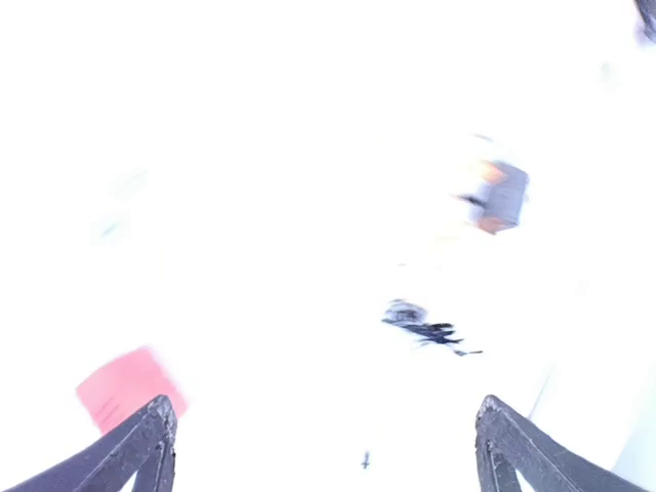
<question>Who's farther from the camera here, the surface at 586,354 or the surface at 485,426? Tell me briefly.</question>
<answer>Probably the surface at 586,354.</answer>
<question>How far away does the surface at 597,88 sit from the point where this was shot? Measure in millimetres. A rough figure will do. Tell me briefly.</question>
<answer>The depth is 246 millimetres.</answer>
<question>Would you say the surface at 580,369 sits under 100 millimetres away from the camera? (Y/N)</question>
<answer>N</answer>
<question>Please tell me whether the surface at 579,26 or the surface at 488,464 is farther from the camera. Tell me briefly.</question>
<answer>The surface at 579,26.</answer>
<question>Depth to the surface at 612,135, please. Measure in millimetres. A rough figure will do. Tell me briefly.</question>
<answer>Its depth is about 245 millimetres.</answer>
